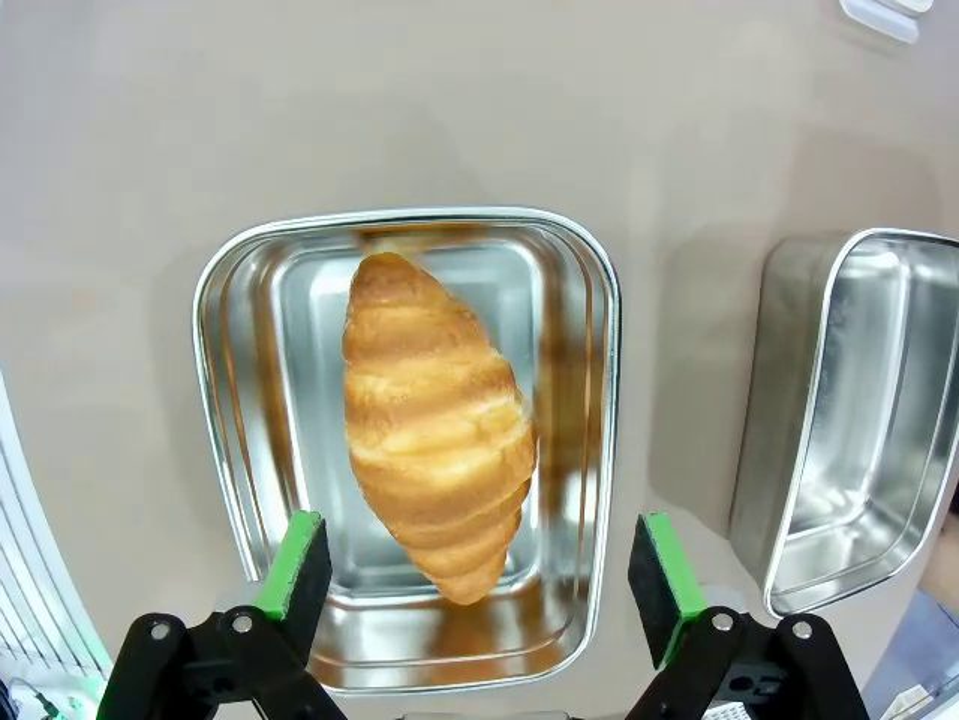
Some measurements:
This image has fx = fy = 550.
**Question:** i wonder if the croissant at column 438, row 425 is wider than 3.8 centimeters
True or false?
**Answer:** true

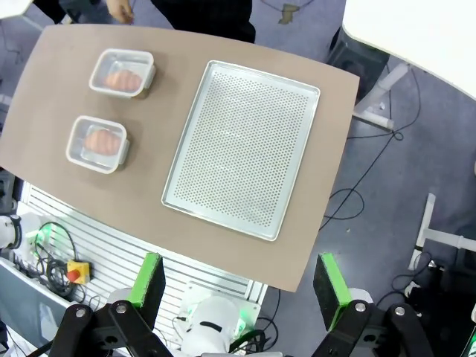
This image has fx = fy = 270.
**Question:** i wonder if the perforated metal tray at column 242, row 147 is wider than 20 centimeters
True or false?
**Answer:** true

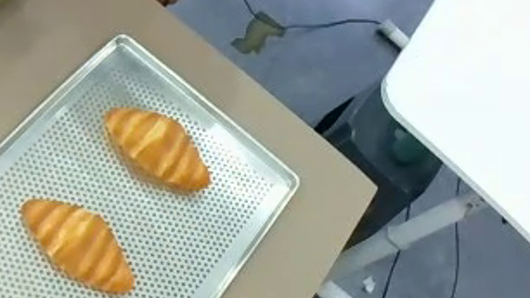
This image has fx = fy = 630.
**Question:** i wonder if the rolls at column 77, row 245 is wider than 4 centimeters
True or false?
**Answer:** true

